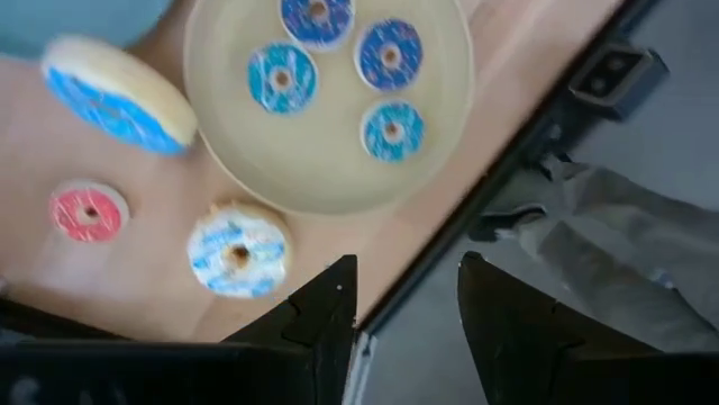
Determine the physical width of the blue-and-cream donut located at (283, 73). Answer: Probably around 4.7 cm.
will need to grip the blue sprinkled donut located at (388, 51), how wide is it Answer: Roughly 4.8 cm.
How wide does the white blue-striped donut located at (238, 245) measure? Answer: I'd put it at 7.8 cm.
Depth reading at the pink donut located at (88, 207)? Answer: The depth is 26.8 cm.
